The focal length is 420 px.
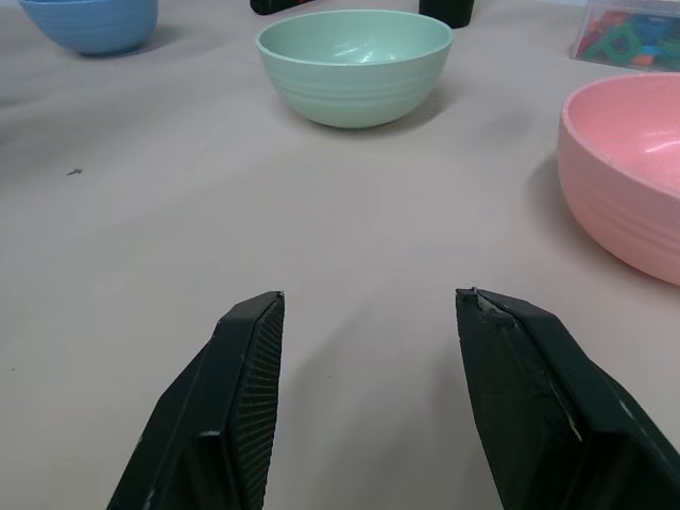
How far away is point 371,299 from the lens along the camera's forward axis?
18.3cm

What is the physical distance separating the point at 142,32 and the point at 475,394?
0.480 meters

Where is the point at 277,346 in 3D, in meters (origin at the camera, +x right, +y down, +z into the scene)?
(-0.012, 0.020, 0.090)

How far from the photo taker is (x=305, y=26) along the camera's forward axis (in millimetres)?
307

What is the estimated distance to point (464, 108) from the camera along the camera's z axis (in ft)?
1.040

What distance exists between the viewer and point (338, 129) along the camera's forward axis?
0.302 m

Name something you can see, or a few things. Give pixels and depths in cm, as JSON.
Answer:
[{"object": "pink bowl", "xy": [636, 181], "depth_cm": 14.7}]

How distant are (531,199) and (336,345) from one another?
14.8 cm

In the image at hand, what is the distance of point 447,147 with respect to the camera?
278 mm

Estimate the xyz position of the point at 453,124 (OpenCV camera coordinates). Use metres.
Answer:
(0.085, -0.093, 0.299)

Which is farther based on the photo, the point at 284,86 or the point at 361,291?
the point at 284,86

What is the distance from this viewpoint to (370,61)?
0.329 meters

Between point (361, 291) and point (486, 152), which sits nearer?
point (361, 291)

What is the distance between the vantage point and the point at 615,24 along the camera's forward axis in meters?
0.372

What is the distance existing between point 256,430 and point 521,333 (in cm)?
4.8

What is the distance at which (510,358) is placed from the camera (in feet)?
0.227

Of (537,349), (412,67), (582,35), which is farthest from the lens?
(582,35)

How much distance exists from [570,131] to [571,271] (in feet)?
0.211
